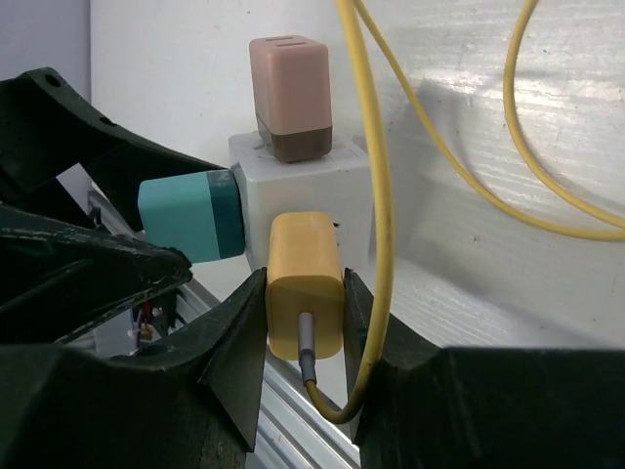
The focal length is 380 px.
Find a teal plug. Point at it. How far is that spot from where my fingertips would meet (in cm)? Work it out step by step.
Where the fingertips would meet: at (306, 280), depth ≈ 14.9 cm
Teal plug: at (189, 212), depth ≈ 17.6 cm
Ahead = object depth − fingertip depth = 17.6 − 14.9 = 2.7 cm
Right of the fingertips ≈ -5.5 cm
Down from the fingertips ≈ -2.8 cm
Straight-line distance = √(ahead² + right² + down²) = √(2.7² + (-5.5)² + (-2.8)²) = 6.7 cm
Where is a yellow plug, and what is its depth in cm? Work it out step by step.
Location: (305, 276)
Opposite edges: (268, 285), (343, 285)
Size in pixels = 343 − 268 = 75 px
Real size ≈ 2.5 cm
Depth = focal length × real size / size in pixels = 380 × 2.5 / 75 = 12.7 cm
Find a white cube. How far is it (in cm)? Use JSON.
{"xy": [330, 185], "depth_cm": 16.4}
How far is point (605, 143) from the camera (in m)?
0.138
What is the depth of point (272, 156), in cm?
17.3
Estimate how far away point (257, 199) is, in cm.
15.9
